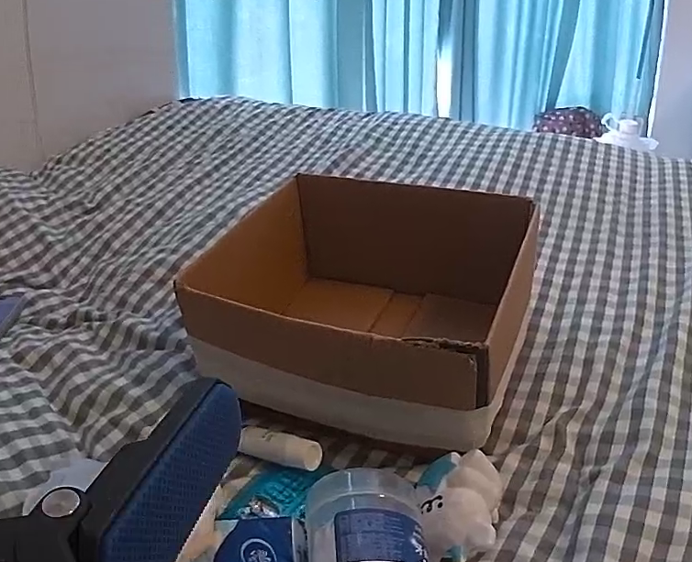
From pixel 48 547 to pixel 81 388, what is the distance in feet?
1.325

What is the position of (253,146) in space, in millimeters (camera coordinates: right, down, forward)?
(-140, -193, 810)

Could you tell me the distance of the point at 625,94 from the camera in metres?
2.138

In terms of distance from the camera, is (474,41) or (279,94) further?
(474,41)

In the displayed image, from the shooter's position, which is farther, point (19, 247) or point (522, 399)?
point (19, 247)

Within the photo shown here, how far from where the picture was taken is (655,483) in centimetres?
29.1

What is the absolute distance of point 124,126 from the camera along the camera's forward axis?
86.9 centimetres

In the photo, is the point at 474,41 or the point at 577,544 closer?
the point at 577,544

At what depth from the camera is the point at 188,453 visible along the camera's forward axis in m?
0.093

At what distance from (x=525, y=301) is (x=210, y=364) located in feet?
0.763

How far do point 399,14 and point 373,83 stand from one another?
35.9 centimetres

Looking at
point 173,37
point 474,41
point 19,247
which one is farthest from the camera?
point 474,41

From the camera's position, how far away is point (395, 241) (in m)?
0.495

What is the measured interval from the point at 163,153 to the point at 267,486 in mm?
593

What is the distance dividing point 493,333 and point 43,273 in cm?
51.1

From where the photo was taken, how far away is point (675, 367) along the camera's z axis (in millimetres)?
370

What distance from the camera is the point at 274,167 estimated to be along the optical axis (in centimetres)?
75.3

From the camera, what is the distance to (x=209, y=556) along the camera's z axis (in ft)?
0.913

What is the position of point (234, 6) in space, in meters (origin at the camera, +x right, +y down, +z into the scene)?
(-0.290, -0.625, 1.205)

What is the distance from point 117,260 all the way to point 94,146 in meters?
0.312

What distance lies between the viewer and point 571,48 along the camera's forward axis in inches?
85.24

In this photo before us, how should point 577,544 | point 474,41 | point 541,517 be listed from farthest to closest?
1. point 474,41
2. point 541,517
3. point 577,544

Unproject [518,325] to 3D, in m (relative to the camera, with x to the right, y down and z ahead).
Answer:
(0.118, 0.032, 0.380)
